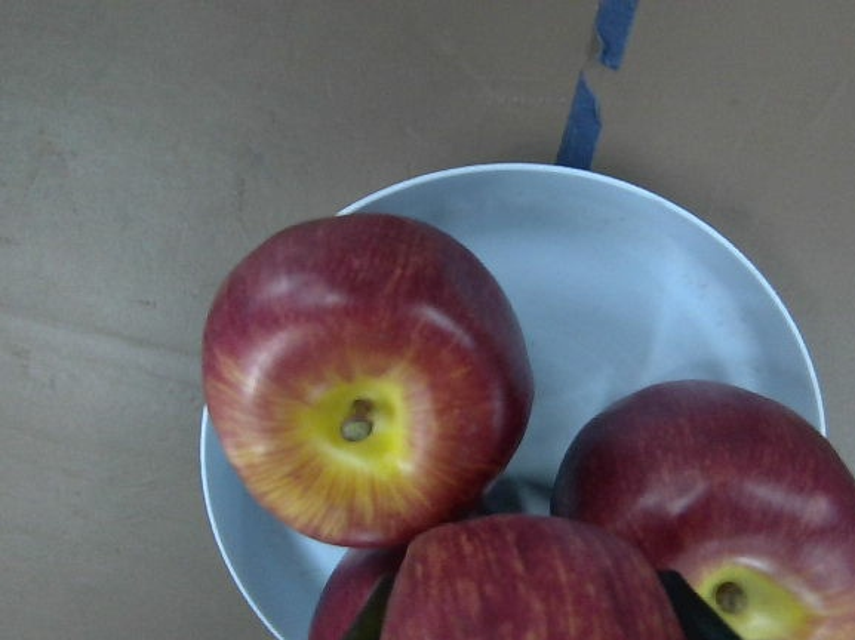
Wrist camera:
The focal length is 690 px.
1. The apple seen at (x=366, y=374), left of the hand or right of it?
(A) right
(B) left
(B)
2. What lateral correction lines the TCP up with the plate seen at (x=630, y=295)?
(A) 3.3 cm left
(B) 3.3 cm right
(B)
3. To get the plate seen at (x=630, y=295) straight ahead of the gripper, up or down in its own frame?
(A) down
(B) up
(B)
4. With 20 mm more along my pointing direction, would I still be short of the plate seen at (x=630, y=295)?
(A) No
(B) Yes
(B)
